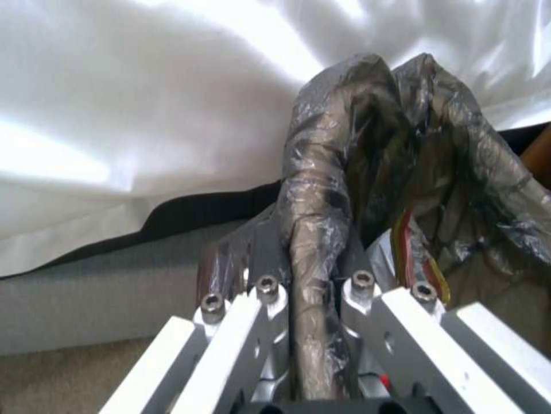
Need to know the nearer one: pixel (x=530, y=101) or pixel (x=245, y=176).
Answer: Should be pixel (x=245, y=176).
How far does the camera sit from pixel (x=352, y=49)?
Answer: It's 9.4 inches away.
Distance from camera: which is greater, pixel (x=506, y=112) or pixel (x=183, y=50)?
Answer: I think pixel (x=506, y=112).
What is the Euclidean distance between pixel (x=249, y=173) and pixel (x=506, y=112)?
Answer: 13.9 inches or so.
Tell which is farther away: pixel (x=202, y=62) or pixel (x=249, y=173).
Answer: The farther one is pixel (x=249, y=173).
